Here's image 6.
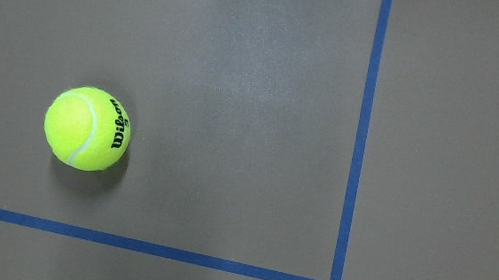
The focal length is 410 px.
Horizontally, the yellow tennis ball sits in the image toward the left.
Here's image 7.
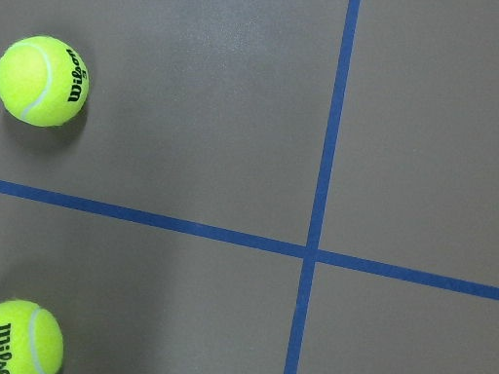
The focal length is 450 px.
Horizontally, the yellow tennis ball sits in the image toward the left.
